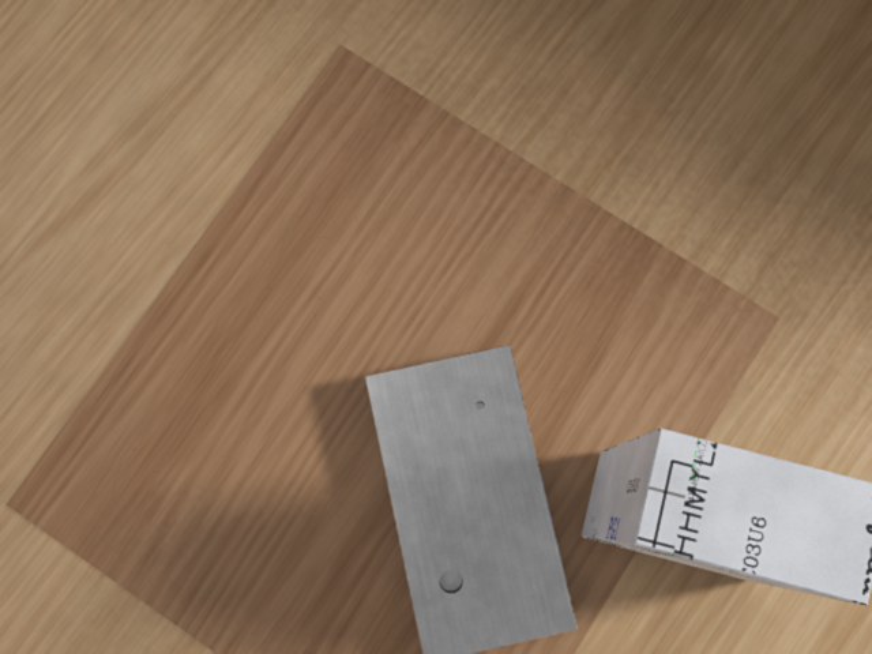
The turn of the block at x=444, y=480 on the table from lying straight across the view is 78 deg.
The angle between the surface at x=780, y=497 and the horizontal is 0 deg.
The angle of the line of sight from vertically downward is 11 deg.
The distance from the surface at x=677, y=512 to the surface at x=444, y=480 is 168 mm.
